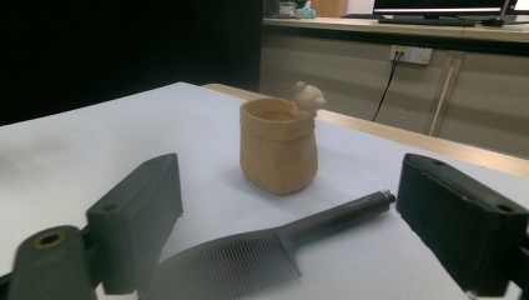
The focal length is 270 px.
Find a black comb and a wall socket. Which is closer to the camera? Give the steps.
Black comb: at (243, 263), depth ≈ 19.6 cm
Wall socket: at (416, 55), depth ≈ 123.1 cm
Depths: 19.6 < 123.1
Closer to the camera: black comb
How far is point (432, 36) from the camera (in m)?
1.114
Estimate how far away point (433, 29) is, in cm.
113.8
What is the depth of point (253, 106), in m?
0.299
